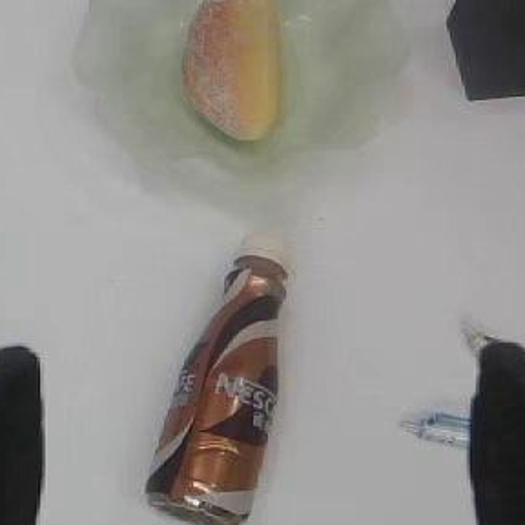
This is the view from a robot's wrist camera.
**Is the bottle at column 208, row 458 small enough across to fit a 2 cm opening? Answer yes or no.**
no

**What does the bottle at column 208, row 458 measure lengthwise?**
16.6 cm

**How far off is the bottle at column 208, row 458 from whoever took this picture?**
46.1 cm

